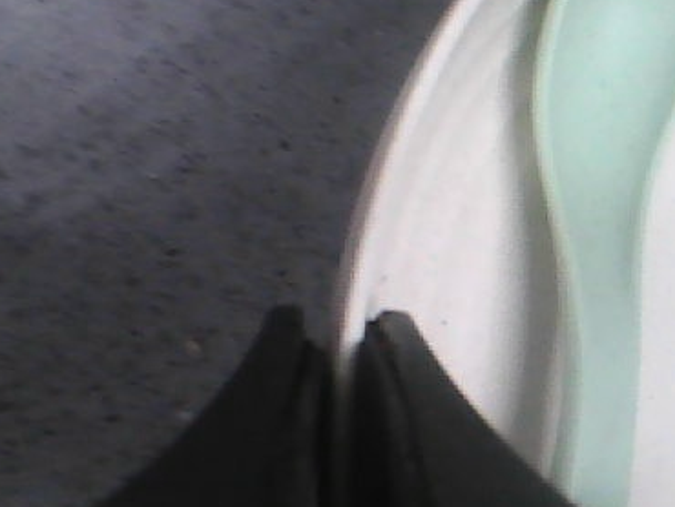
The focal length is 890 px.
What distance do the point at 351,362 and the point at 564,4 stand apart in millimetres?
83

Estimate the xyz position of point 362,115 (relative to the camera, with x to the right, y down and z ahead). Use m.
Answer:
(0.008, -0.042, 0.273)

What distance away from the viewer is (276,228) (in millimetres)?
252

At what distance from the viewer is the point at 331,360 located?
0.117 metres

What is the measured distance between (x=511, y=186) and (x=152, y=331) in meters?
0.108

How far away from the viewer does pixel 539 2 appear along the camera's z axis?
15.9cm

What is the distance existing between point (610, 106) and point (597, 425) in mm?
60

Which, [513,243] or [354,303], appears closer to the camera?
[354,303]

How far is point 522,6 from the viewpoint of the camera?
157 mm

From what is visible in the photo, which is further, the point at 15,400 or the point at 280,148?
the point at 280,148

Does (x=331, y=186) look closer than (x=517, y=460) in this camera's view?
No

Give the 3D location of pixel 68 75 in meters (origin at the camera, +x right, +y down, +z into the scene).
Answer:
(-0.069, -0.046, 0.227)

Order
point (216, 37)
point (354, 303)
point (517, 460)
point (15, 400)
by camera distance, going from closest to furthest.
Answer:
point (517, 460) < point (354, 303) < point (15, 400) < point (216, 37)

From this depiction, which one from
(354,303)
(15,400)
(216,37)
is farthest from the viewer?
(216,37)

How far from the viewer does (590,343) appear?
167mm

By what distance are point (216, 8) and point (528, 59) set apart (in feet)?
0.394

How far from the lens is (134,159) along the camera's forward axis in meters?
0.233

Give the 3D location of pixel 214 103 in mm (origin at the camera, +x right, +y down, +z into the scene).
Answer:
(-34, -42, 248)

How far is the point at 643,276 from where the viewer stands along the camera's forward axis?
0.586ft

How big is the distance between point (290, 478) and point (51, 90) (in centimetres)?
17.1

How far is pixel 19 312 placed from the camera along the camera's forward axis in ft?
0.700

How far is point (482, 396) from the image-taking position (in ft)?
0.511

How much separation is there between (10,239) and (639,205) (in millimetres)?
142
